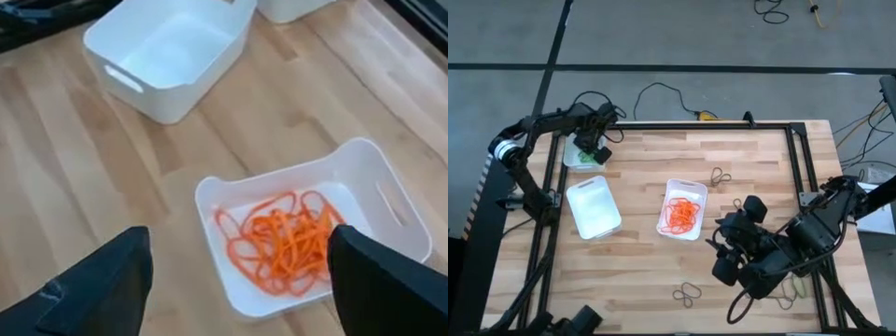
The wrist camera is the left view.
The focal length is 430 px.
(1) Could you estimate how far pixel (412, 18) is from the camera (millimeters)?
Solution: 657
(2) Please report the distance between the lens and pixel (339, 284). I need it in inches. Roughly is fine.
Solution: 4
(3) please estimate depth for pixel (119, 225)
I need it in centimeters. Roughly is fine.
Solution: 47
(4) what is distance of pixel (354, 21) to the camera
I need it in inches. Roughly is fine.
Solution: 26
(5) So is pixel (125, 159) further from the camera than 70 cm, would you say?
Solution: no
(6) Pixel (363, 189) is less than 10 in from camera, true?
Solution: no
